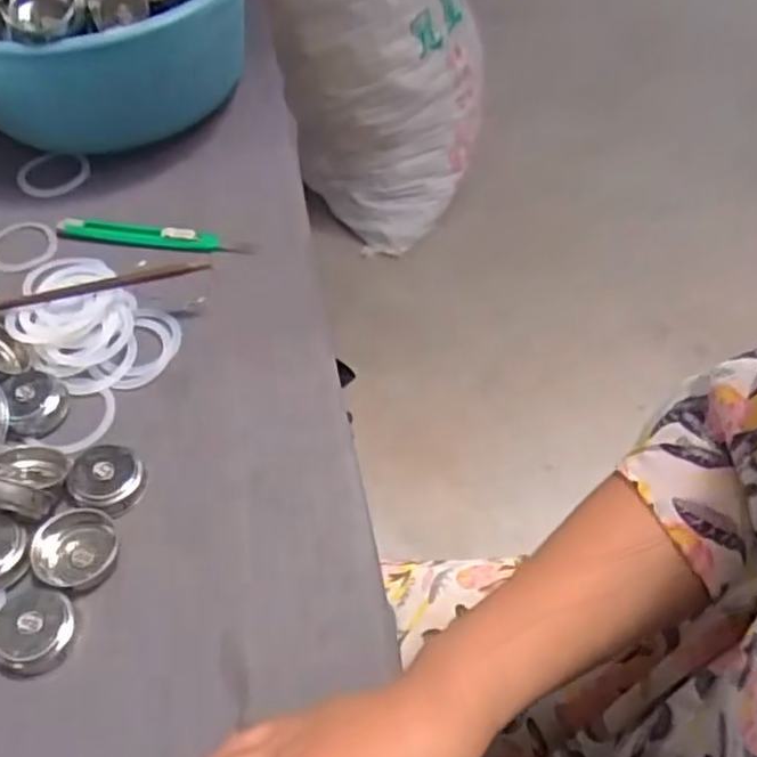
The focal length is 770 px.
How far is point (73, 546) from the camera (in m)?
0.401
